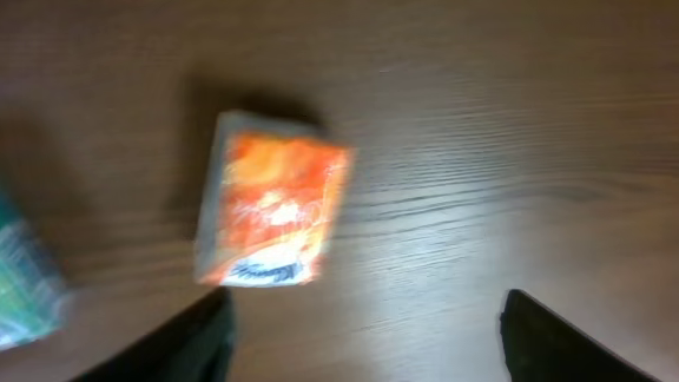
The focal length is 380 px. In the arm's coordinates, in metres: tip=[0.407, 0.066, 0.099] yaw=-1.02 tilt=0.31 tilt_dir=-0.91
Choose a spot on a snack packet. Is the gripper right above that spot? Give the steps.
Snack packet: pixel (277, 175)
Going straight down, the gripper lands at: (312, 183)
Offset right in the picture ≈ -0.014 m
Offset up in the picture ≈ 0.006 m
Picture right, in the arm's axes = (cos(yaw), sin(yaw)) = (cos(-1.02), sin(-1.02)) = (0.523, -0.852)
Picture up, in the arm's axes = (-sin(yaw), cos(yaw)) = (0.852, 0.523)
Move = offset right * picture right + offset up * picture up = -0.014 * (0.523, -0.852) + 0.006 * (0.852, 0.523) = (-0.002, 0.015) m
Goal = tip + move = (0.407, 0.066) + (-0.002, 0.015) = (0.405, 0.081) m
Length of the move = sqrt((-0.002)^2 + 0.015^2) = 0.015 m
Lined up (within 0.02 m)? 0.015 < 0.02, so yes
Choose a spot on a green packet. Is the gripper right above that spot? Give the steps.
Green packet: pixel (28, 285)
Going straight down, the gripper lands at: (312, 183)
Offset right in the picture ≈ -0.113 m
Offset up in the picture ≈ -0.034 m
Picture right, in the arm's axes = (cos(yaw), sin(yaw)) = (cos(-1.02), sin(-1.02)) = (0.523, -0.852)
Picture up, in the arm's axes = (-sin(yaw), cos(yaw)) = (0.852, 0.523)
Move = offset right * picture right + offset up * picture up = -0.113 * (0.523, -0.852) + (-0.034) * (0.852, 0.523) = (-0.088, 0.078) m
Goal = tip + move = (0.407, 0.066) + (-0.088, 0.078) = (0.319, 0.144) m
Length of the move = sqrt((-0.088)^2 + 0.078^2) = 0.118 m
Lined up (within 0.02 m)? 0.118 >= 0.02, so no
